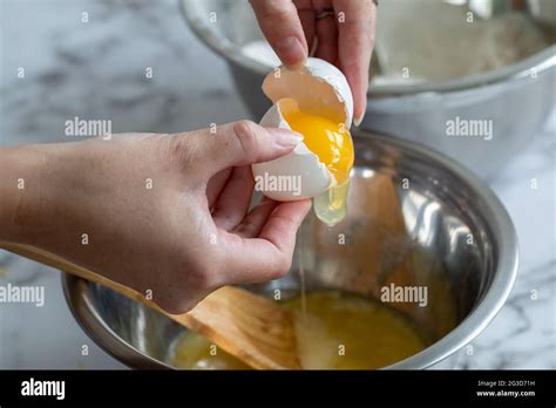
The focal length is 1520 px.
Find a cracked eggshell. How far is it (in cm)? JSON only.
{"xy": [292, 163], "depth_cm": 79.4}
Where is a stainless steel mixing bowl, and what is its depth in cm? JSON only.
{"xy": [428, 242], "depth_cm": 91.8}
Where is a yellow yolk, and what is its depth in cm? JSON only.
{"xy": [329, 156], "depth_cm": 81.3}
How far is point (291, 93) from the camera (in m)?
0.84
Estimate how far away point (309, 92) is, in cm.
82.7
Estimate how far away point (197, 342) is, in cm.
91.2
